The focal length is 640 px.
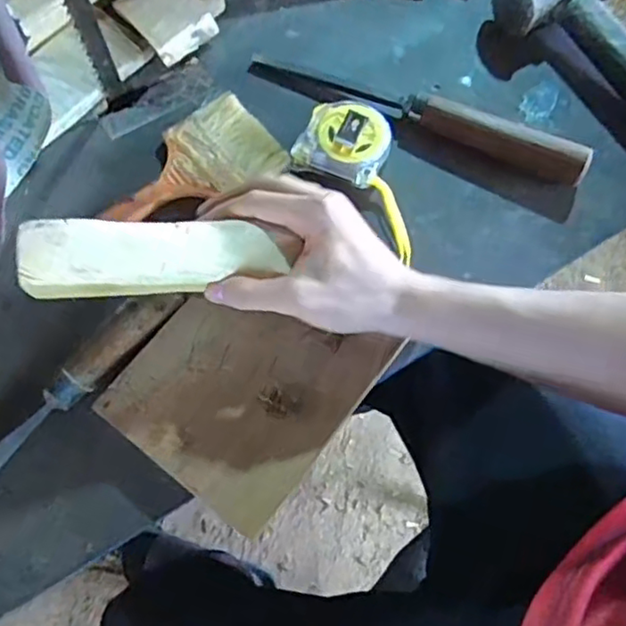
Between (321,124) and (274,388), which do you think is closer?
(274,388)

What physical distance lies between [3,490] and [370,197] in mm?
350

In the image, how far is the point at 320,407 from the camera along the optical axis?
0.440 m

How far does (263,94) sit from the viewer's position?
21.67 inches

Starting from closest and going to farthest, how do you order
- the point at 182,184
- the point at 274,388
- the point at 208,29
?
the point at 274,388, the point at 182,184, the point at 208,29

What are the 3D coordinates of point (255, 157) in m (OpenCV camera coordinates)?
(-0.047, -0.127, 0.520)

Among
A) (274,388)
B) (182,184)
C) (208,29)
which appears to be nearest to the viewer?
(274,388)

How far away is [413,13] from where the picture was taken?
0.588 m

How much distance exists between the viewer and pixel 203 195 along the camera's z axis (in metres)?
0.511

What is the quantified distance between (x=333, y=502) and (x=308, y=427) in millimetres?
761

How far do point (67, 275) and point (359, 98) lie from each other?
11.48 inches

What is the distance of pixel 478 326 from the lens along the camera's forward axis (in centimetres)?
40.0

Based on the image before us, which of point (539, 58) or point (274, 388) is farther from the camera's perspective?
point (539, 58)

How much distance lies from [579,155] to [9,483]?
1.598ft

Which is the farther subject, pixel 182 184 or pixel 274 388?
pixel 182 184

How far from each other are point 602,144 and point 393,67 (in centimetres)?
19.0

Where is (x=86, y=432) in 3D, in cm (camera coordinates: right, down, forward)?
(-16.0, 8.5, 45.2)

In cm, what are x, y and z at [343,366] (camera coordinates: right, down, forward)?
(2.2, 3.7, 44.8)

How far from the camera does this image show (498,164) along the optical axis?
52.6cm

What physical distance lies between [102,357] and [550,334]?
0.990 ft

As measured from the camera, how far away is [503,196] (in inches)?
20.59

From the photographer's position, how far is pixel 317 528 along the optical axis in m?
1.130

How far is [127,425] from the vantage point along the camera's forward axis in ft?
1.424
